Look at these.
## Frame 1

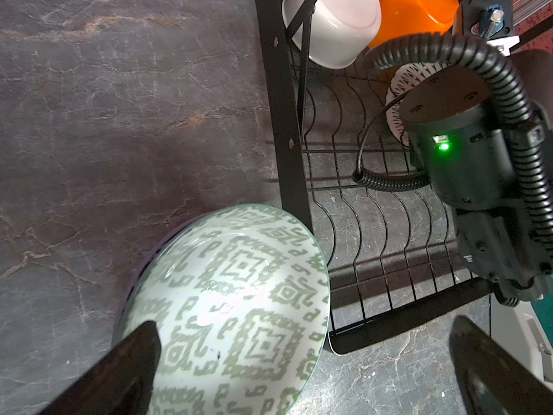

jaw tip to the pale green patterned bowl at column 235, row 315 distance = 10.3 cm.
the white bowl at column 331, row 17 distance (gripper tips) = 27.4 cm.
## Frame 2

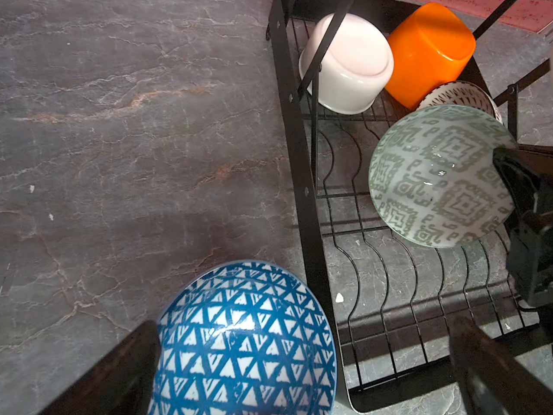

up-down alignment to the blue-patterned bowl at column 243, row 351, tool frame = 12.2 cm down.
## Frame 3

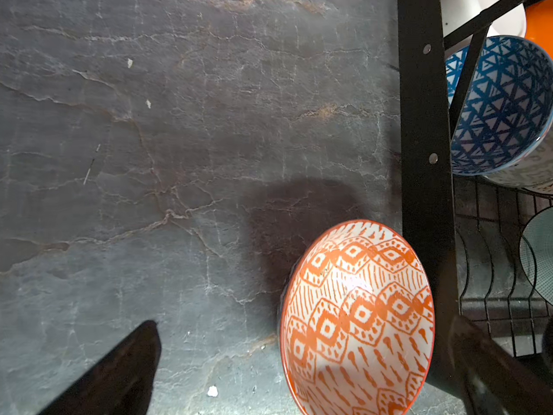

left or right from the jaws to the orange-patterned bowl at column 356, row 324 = Right.
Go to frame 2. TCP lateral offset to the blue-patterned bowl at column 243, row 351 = 4.3 cm to the left.
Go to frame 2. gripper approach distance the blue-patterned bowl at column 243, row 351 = 7.6 cm.
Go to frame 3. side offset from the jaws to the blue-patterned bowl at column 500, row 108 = 19.3 cm to the right.
